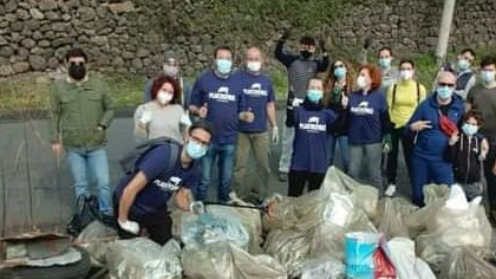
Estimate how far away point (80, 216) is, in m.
5.840
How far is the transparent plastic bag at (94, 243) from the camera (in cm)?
493.8
